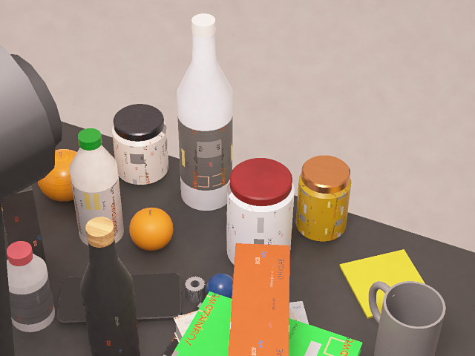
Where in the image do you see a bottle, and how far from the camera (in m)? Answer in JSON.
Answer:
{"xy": [205, 123], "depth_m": 1.245}

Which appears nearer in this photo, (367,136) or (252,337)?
(252,337)

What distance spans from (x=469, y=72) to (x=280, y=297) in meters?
2.008

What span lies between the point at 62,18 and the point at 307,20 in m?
0.807

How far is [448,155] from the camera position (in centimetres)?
256.1

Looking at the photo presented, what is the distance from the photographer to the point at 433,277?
1.261 m

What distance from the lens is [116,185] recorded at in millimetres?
1244

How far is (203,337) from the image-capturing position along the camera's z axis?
109.9 cm

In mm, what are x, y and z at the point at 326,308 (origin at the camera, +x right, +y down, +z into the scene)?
(116, 172, 1219)

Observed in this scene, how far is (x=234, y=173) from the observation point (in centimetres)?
120.2

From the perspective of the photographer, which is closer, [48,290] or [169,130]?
[48,290]

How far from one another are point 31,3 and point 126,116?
1.914 m

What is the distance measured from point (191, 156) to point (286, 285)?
0.326 metres

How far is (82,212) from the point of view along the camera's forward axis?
1.258 m

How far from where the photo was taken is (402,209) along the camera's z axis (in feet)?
7.873

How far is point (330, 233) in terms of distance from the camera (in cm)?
129.3

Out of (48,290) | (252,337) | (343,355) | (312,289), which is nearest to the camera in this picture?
(252,337)

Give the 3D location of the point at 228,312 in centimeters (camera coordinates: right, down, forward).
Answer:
(-1.0, 16.4, 112.7)
